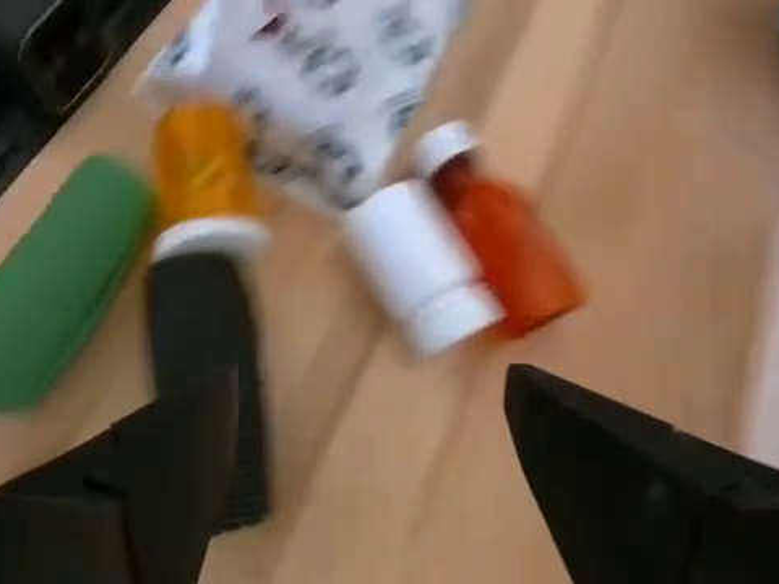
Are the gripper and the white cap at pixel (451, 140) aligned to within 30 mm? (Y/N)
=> N
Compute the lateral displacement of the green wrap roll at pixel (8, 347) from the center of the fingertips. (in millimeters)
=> left: 122 mm
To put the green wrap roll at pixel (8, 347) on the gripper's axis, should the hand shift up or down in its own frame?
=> down
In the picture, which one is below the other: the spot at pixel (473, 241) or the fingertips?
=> the fingertips
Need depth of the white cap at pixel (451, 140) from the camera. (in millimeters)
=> 244 mm
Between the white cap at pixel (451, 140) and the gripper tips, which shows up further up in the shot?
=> the white cap at pixel (451, 140)
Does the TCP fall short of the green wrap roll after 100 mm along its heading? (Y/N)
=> N
